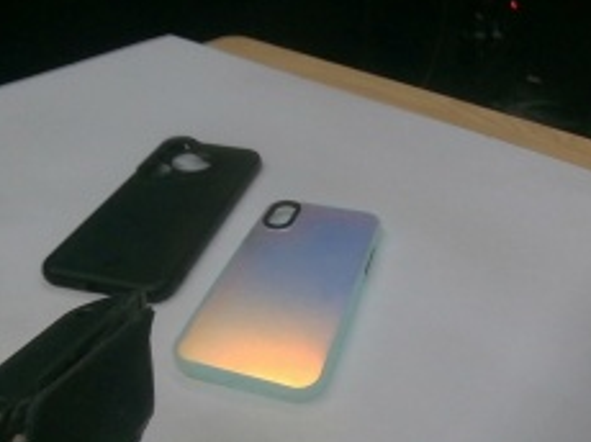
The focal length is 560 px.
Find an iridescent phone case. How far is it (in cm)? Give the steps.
Position in the image: (289, 296)
Opposite edges: (223, 272), (350, 321)
Size in the image = √((350 − 223)² + (321 − 272)²) = 136 px
Actual size ≈ 7.5 cm
Depth = focal length × actual size ÷ size in the image = 560 × 7.5 ÷ 136 = 30.9 cm
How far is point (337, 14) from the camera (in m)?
1.52
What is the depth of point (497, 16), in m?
1.85
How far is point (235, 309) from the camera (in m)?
0.28
